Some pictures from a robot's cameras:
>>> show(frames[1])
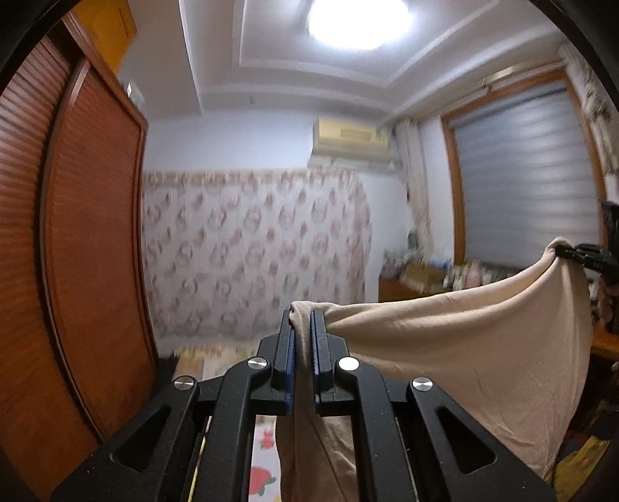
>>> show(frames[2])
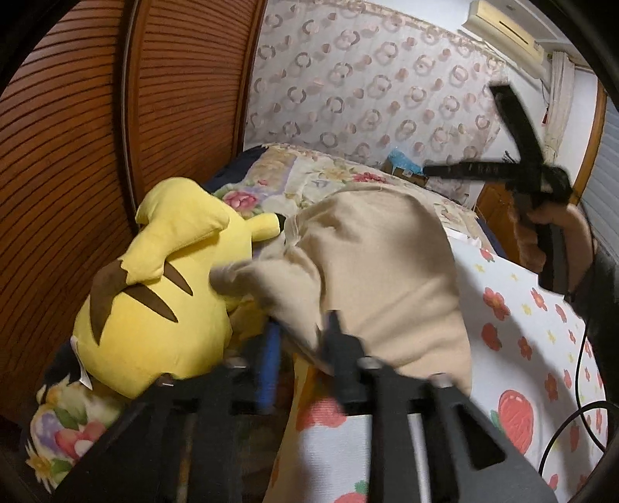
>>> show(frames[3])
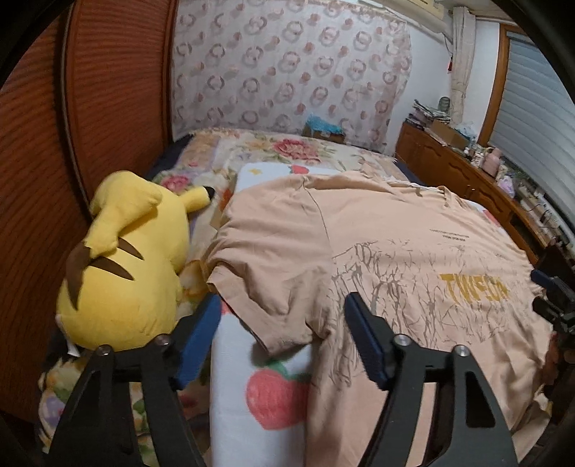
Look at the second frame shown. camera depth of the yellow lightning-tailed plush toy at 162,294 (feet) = 0.8
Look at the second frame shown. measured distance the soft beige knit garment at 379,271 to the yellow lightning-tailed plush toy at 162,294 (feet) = 0.8
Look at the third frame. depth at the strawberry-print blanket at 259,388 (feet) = 0.4
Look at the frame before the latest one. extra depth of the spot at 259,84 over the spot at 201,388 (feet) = 4.6
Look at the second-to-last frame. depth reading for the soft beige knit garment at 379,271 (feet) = 0.5
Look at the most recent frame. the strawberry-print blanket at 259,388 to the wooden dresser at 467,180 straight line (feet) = 5.6
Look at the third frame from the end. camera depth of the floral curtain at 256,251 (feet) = 6.5
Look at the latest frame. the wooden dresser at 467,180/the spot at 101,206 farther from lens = wooden dresser at 467,180
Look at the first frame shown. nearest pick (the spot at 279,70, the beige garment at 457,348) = beige garment at 457,348
